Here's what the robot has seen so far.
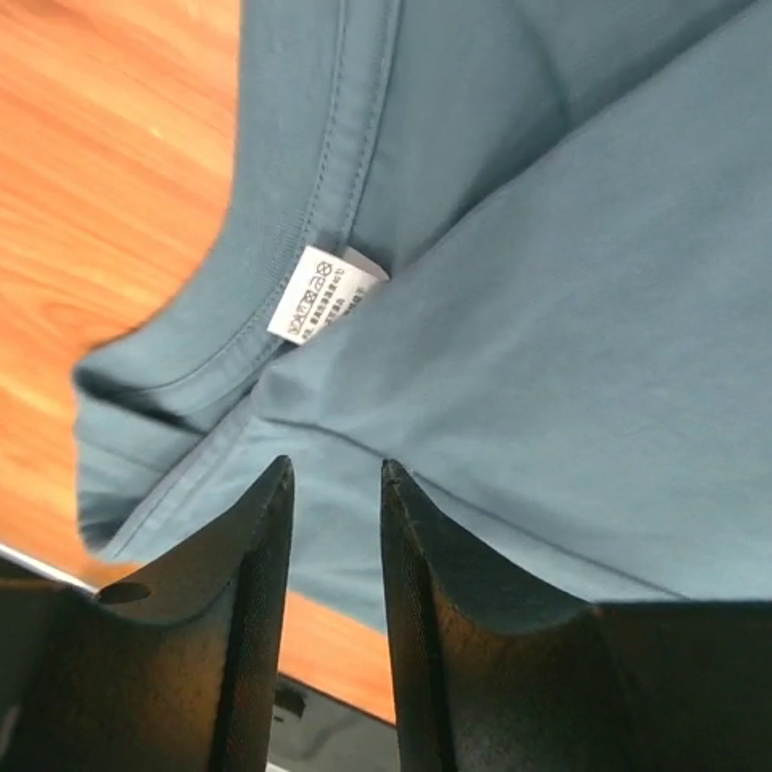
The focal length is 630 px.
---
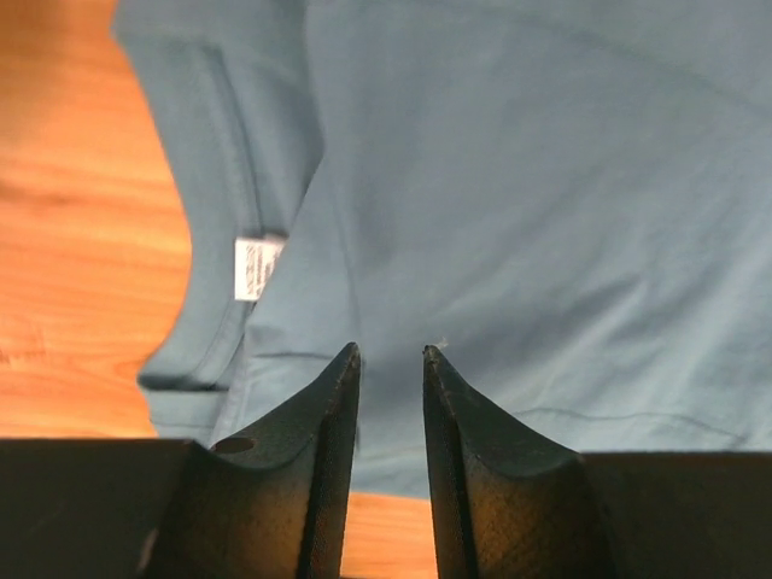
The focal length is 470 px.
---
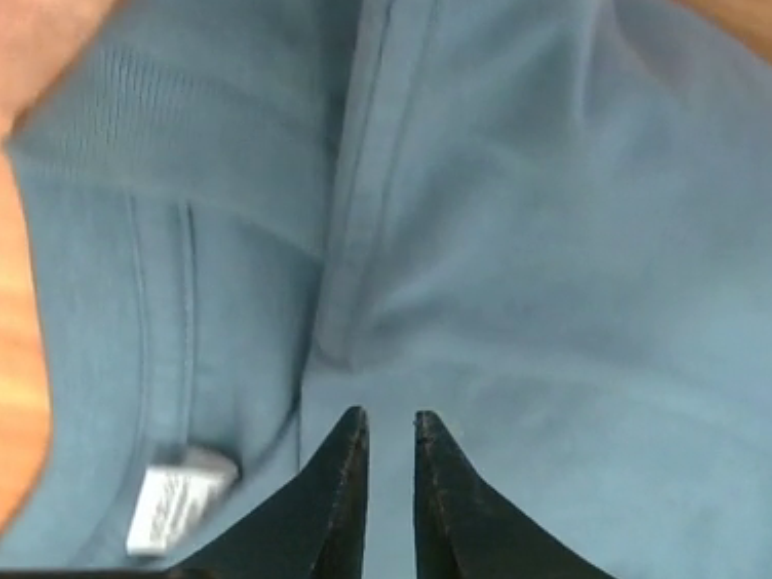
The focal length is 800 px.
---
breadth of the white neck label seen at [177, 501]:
17 mm.
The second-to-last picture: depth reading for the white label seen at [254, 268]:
182 mm.
